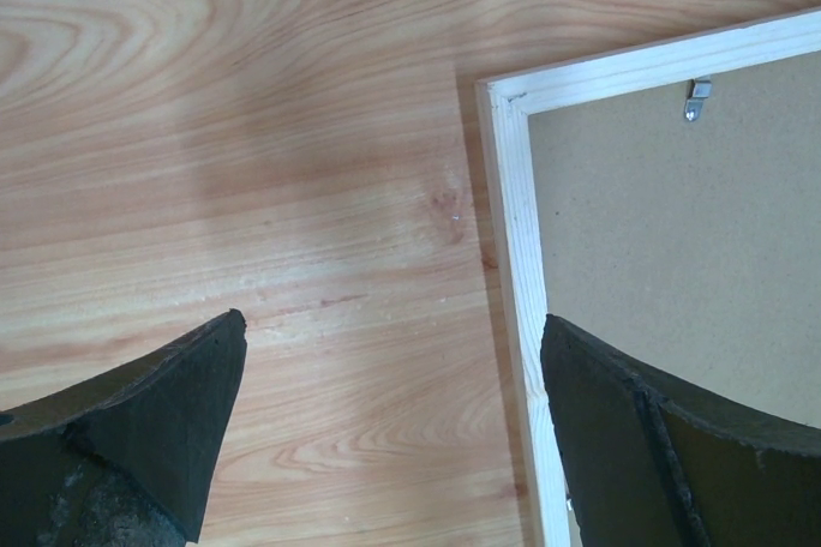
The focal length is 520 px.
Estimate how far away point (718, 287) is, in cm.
25.7
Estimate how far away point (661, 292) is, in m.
0.252
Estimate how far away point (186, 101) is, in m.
0.198
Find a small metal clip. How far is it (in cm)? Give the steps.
Pixel: (699, 84)
Edge pixels: (691, 122), (704, 76)
Span in the image = √((704 − 691)² + (122 − 76)²) = 48 px
Physical span ≈ 1.8 cm
Depth = focal length × physical span / span in the image = 520 × 1.8 / 48 = 19.5 cm
